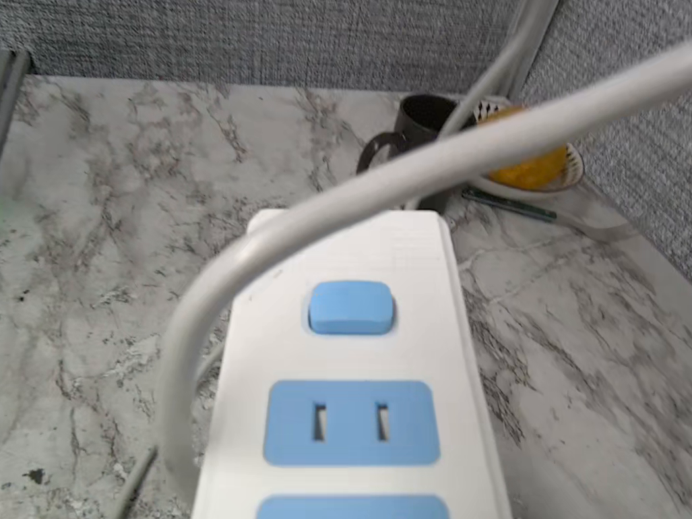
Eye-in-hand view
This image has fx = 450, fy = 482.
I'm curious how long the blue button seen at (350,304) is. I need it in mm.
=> 18
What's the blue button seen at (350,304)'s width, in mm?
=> 12
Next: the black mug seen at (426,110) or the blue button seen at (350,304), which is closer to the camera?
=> blue button
